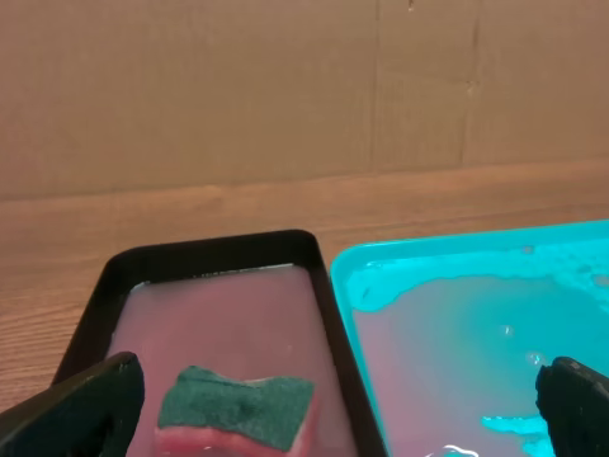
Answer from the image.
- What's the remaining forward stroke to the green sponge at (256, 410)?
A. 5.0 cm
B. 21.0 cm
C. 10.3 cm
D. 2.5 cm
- C
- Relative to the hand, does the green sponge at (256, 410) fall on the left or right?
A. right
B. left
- B
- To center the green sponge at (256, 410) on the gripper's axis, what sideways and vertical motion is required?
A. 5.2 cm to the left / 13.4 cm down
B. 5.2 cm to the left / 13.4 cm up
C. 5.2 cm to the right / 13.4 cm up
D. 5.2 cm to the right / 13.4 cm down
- A
